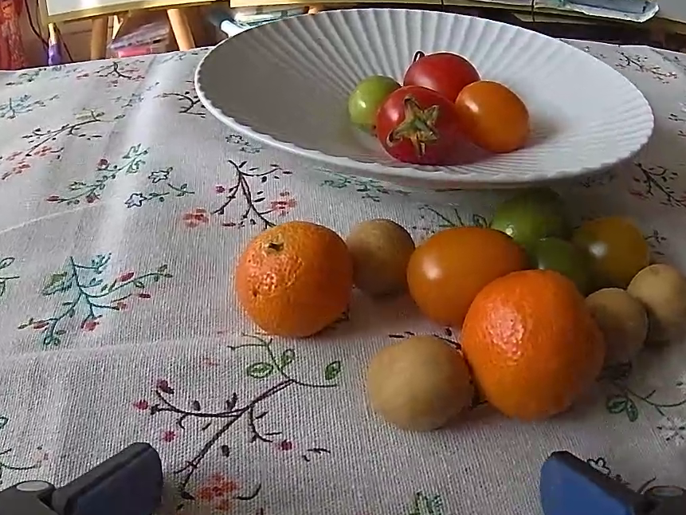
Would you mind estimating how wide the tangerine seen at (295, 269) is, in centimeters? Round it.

4cm

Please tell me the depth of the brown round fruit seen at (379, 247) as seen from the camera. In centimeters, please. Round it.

That's 19cm.

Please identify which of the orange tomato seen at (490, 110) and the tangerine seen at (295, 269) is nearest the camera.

That would be the tangerine.

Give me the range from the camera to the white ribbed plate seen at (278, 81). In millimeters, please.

The white ribbed plate seen at (278, 81) sits about 274mm away.

